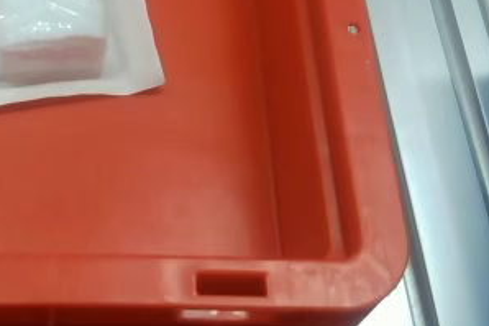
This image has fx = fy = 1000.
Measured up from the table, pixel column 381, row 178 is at 78 mm.
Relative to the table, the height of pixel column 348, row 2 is 77 mm.
